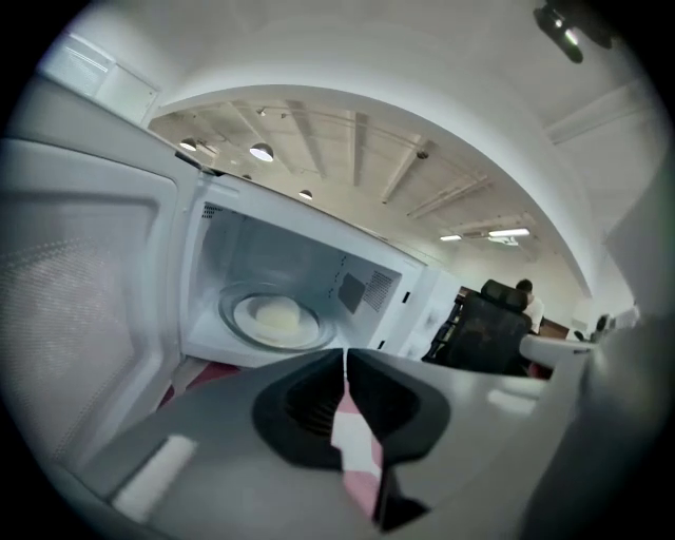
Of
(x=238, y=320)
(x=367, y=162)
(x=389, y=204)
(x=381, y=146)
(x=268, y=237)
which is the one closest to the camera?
(x=238, y=320)

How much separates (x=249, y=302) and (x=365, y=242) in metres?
0.269

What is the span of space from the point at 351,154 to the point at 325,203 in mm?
1840

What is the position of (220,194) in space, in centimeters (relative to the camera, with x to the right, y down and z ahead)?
(-12.0, -7.6, 13.1)

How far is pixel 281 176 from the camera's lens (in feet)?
14.878

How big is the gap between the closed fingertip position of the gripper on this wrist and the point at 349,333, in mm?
232

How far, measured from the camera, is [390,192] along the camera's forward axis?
4542mm

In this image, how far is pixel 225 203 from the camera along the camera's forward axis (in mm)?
135

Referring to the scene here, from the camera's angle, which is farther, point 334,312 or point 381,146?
point 381,146

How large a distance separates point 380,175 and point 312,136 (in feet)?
6.975

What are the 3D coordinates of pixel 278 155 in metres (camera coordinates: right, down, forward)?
(-1.891, -3.542, 4.159)

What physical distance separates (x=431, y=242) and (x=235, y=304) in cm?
591.3

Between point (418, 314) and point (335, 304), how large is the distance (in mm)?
224

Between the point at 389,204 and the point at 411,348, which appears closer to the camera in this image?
the point at 411,348

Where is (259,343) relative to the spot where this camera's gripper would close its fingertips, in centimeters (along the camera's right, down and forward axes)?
(-13.3, 6.3, 11.1)

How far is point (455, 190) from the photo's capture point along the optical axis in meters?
3.069

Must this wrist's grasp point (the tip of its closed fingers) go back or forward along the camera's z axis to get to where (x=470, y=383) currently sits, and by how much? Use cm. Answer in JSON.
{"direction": "back", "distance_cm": 6.5}

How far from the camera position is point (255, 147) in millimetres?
2315

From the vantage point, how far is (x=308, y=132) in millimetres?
3116

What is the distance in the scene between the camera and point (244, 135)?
10.037ft

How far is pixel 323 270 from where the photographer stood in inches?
18.84

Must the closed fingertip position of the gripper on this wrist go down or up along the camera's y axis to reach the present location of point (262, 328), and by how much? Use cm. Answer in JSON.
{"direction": "down", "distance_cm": 5.0}

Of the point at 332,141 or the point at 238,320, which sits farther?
the point at 332,141

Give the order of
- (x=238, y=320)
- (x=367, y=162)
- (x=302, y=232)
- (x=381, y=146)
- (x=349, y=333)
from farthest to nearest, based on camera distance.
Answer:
(x=367, y=162), (x=381, y=146), (x=349, y=333), (x=238, y=320), (x=302, y=232)

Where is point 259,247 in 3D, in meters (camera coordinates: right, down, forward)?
(-0.211, -0.058, 0.394)

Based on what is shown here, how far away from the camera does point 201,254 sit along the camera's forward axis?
6.58 inches

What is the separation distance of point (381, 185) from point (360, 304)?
205.16 inches
